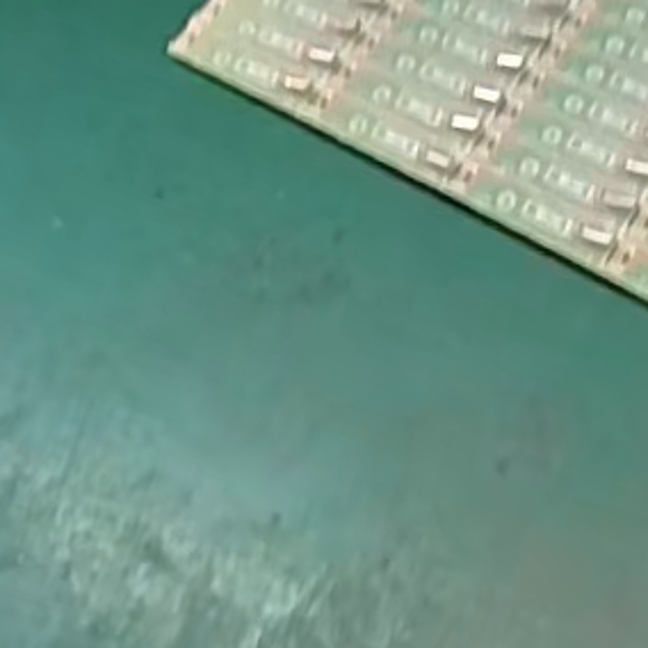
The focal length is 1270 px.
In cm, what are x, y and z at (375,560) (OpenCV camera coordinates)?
(0.8, 3.6, 20.4)

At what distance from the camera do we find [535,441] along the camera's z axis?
0.685 feet

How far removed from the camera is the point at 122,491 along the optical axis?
0.706 feet

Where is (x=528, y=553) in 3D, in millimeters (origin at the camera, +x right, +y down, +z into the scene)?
(32, 35, 202)

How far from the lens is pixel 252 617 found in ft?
0.669

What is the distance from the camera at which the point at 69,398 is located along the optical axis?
0.224 metres

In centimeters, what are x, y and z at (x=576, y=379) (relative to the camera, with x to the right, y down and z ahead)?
(4.2, 0.9, 21.2)

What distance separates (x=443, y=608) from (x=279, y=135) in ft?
0.300

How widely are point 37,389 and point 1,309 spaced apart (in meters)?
0.018

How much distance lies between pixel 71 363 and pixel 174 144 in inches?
1.78

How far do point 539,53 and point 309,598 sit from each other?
106 mm

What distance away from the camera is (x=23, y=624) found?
0.209 metres

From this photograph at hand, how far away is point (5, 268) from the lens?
0.237 metres

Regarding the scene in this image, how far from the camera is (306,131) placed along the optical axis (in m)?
0.237

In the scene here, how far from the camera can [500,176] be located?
224 mm

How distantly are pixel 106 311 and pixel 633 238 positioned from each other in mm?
93

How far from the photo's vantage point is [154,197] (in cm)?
23.8
